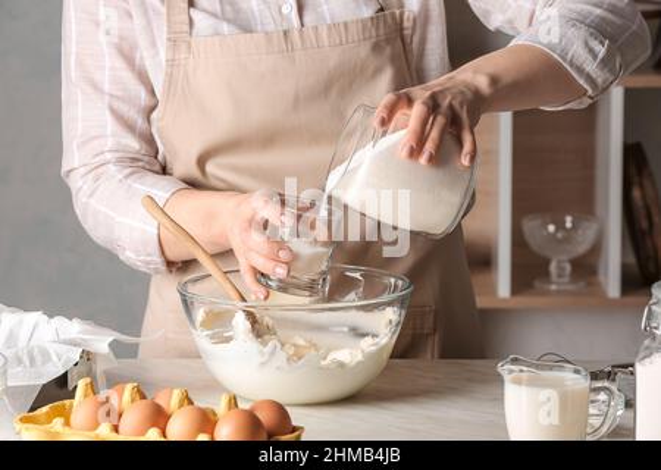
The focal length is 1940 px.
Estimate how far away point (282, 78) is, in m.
2.272
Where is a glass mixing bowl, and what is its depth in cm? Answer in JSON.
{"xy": [298, 335], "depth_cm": 198.7}
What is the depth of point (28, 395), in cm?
195.9
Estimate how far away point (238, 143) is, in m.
2.281
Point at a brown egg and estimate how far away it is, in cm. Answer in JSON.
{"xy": [240, 426], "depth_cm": 169.5}
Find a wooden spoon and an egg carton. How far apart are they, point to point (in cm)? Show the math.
Wooden spoon: pixel (193, 247), depth ≈ 204.3 cm
Egg carton: pixel (63, 410), depth ≈ 184.8 cm
Offset across the image ≈ 18.9 cm
Depth offset = 204.3 - 184.8 = 19.5 cm
Total distance = √(offset across the image² + depth offset²) = √(18.9² + 19.5²) = 27.2 cm
